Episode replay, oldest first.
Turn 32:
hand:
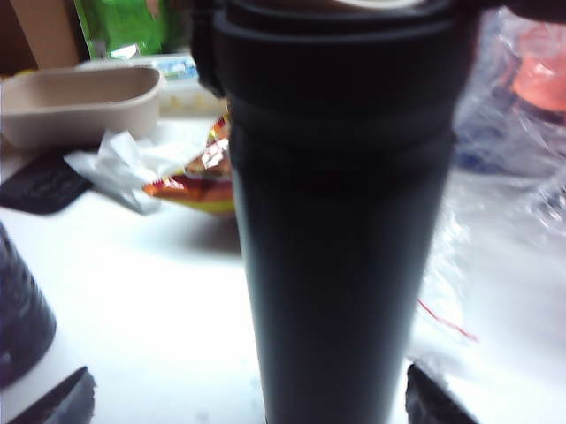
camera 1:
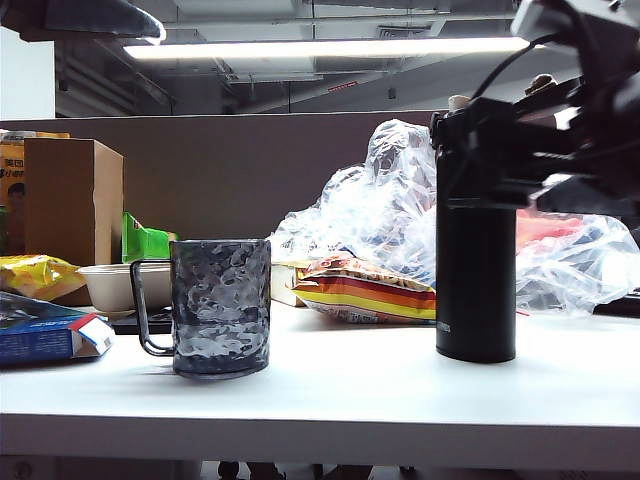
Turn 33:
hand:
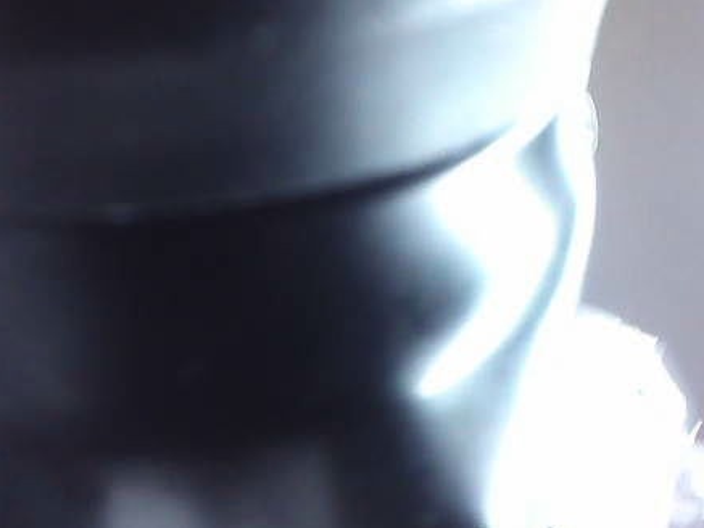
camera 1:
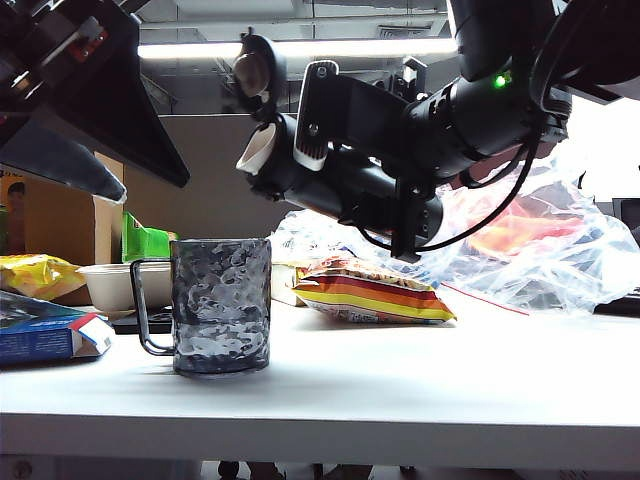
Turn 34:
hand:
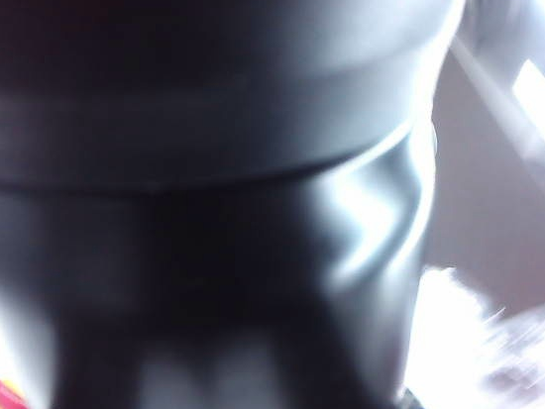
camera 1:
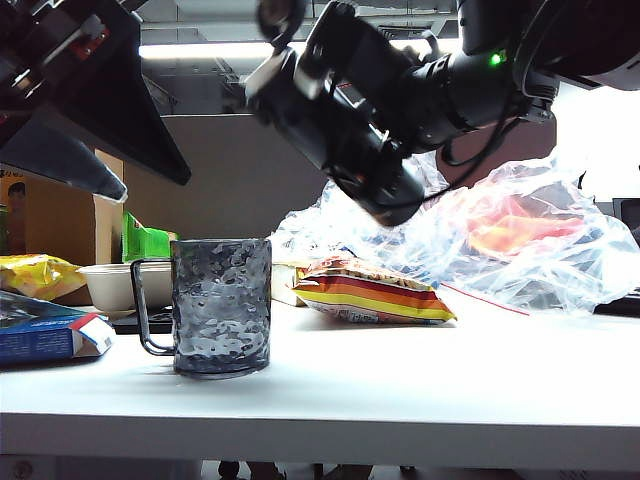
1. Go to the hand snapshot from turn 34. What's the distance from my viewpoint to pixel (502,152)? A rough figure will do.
I'd estimate 49 cm.
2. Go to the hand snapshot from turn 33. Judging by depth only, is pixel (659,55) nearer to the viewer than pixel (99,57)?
No.
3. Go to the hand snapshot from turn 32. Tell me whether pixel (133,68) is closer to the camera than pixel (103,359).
No.
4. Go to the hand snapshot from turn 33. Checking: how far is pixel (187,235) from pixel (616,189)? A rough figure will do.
Best guess: 50 cm.
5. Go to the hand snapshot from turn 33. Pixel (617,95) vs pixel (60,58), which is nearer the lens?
Pixel (60,58) sits closer.
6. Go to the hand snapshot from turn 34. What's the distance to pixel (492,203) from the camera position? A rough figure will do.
49 cm or so.
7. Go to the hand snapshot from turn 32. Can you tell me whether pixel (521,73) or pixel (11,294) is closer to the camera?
Pixel (11,294).
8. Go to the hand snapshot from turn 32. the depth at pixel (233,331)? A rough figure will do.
The camera is 26 cm from pixel (233,331).
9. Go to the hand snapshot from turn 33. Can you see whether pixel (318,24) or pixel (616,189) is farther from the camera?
Pixel (616,189) is the farther one.
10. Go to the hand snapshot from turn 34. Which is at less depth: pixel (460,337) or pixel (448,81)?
Pixel (460,337), by the look of it.
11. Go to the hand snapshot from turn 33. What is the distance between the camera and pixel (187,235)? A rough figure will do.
Looks like 8 cm.
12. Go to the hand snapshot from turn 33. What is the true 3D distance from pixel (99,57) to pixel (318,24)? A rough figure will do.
The distance is about 2 cm.
